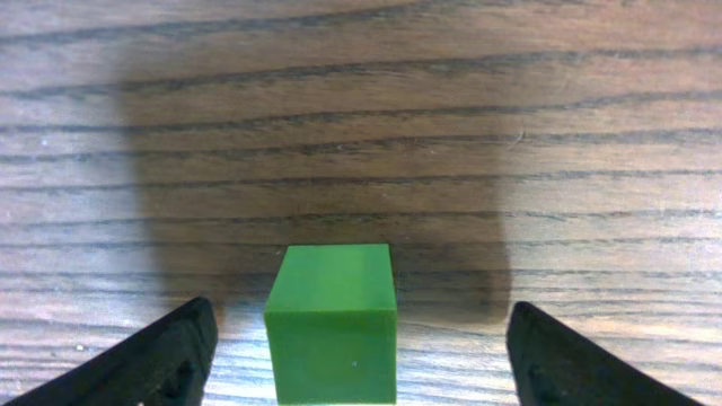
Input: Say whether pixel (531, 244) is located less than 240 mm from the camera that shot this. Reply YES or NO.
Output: YES.
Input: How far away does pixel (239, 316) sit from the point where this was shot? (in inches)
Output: 4.1 in.
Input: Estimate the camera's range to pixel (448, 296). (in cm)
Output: 10.2 cm.
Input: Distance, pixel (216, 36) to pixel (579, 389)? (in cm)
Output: 10.0 cm.
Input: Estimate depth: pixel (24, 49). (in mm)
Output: 81 mm.
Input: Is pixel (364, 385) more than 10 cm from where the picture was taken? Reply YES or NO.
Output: NO.
